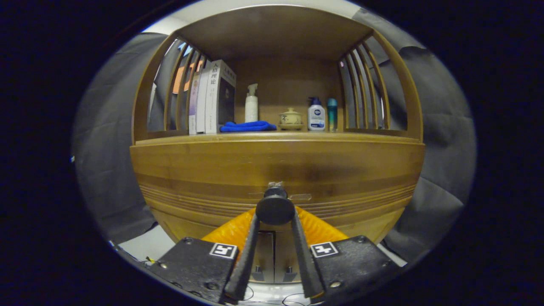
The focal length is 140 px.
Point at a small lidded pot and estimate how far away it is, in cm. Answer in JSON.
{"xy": [290, 118], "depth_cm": 41.1}
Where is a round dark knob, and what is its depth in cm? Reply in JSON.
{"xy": [275, 208], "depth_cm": 11.7}
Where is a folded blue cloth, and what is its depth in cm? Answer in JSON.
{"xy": [247, 126], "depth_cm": 35.2}
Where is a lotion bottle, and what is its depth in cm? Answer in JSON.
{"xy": [316, 114], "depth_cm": 44.7}
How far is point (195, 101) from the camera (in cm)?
32.0
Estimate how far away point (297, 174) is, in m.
0.15
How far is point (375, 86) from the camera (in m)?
0.26
